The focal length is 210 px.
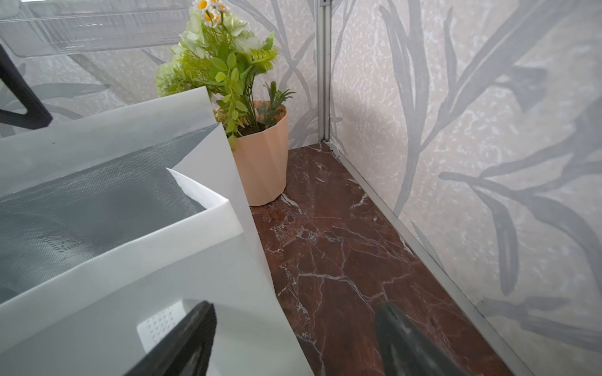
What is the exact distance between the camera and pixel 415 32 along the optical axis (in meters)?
0.332

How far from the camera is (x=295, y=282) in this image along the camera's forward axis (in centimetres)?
36.6

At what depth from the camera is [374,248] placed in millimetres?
400

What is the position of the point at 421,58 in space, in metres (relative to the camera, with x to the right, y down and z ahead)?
(0.201, -0.194, 0.333)

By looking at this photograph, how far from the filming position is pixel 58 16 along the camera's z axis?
458mm

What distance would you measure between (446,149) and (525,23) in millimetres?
151

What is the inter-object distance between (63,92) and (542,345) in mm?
1014

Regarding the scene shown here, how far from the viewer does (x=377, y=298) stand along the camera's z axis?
0.335 m

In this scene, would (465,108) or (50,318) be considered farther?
(465,108)

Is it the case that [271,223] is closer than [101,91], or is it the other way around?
[271,223]

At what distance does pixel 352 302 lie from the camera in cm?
33.4

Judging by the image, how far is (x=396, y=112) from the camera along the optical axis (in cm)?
41.4

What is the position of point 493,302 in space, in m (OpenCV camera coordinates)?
(0.285, 0.150, 0.302)

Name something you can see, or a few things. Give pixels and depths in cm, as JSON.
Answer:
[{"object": "flowerpot", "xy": [263, 156], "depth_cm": 42.3}]

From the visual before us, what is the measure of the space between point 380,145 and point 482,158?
217 mm

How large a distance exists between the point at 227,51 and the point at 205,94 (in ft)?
0.545

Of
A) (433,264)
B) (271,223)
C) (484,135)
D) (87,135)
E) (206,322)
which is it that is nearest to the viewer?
(206,322)

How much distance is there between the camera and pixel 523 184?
242 millimetres
